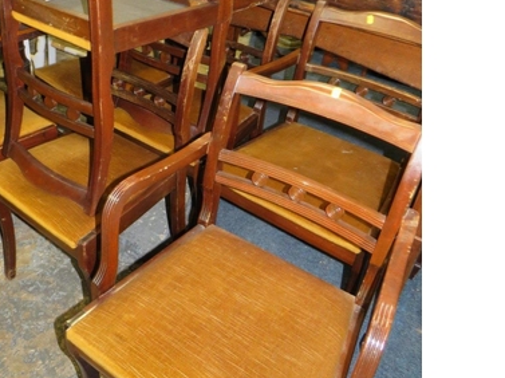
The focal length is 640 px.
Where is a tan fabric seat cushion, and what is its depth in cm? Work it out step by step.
Location: (68, 166)
Endpoints: (6, 200), (154, 154)
Apparent span = sqrt((154 - 6)^2 + (200 - 154)^2) = 155 px
True span ≈ 41.0 cm
Distance = focal length * true span / apparent span = 640 * 41.0 / 155 = 169.3 cm
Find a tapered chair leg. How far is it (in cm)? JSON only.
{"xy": [6, 233], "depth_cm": 186.2}
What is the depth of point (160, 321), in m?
1.344
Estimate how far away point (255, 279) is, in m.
1.434
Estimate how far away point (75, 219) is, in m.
1.581
